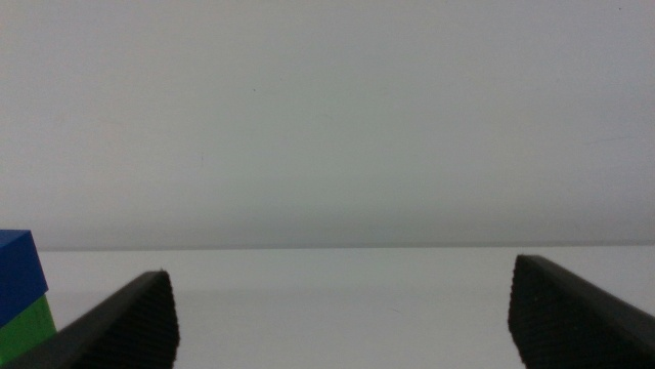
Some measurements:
* **forward gap from the jaw tips along the gripper's pointing direction to the blue cube seen at (18, 272) (centimetres):** 17.8
* **lateral gap from the fingertips to the blue cube seen at (18, 272) (centimetres; use signs: + is right):** -22.0
